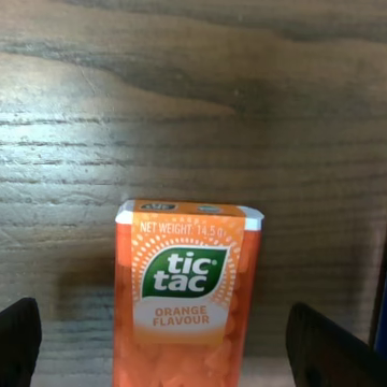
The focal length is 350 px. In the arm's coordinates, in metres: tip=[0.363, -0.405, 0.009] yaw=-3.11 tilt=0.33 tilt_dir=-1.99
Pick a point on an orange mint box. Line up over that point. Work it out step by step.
Orange mint box: at (187, 290)
Going straight down, the gripper lands at: (156, 323)
Error right in the picture ≈ 0.008 m
Error up in the picture ≈ 0.011 m
Picture right, in the arm's axes = (cos(yaw), sin(yaw)) = (cos(-3.11), sin(-3.11)) = (-1.000, -0.032)
Picture up, in the arm's axes = (-sin(yaw), cos(yaw)) = (0.032, -1.000)
Move = error right * picture right + error up * picture up = 0.008 * (-1.000, -0.032) + 0.011 * (0.032, -1.000) = (-0.008, -0.011) m
Goal = tip + move = (0.363, -0.405) + (-0.008, -0.011) = (0.355, -0.416) m
Length of the move = sqrt((-0.008)^2 + (-0.011)^2) = 0.014 m
Lined up before moving (within 0.02 m)? 0.014 < 0.02, so yes
